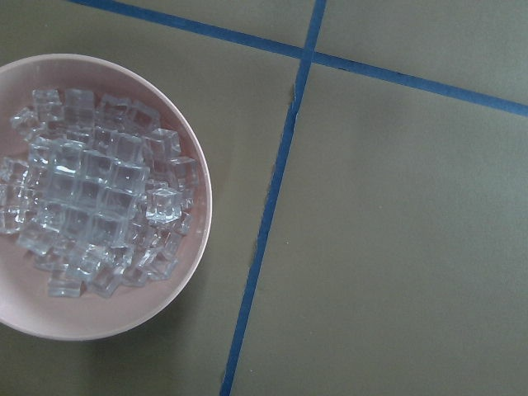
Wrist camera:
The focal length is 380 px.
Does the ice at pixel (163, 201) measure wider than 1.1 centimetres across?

yes

